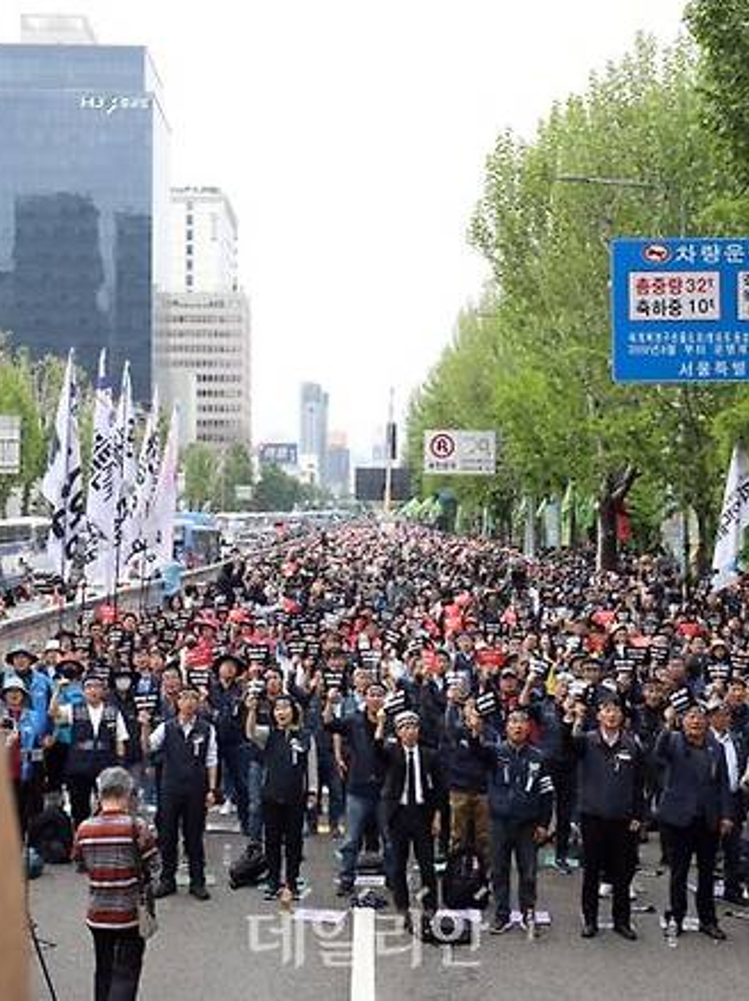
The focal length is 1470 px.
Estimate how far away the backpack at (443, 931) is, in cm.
1022.7
